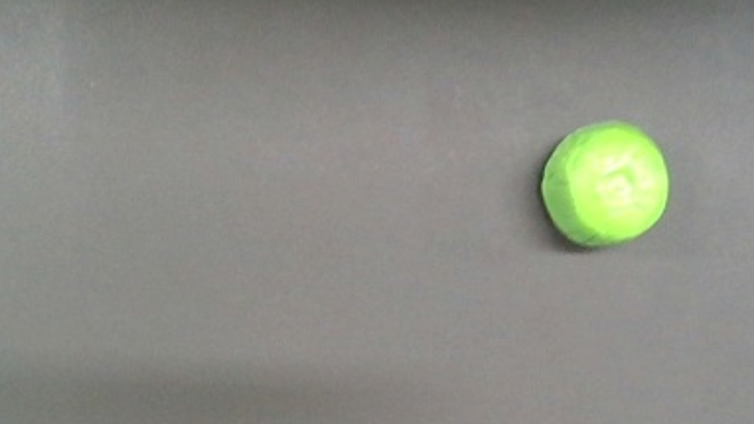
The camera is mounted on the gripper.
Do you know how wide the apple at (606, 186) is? Maybe 75 millimetres.
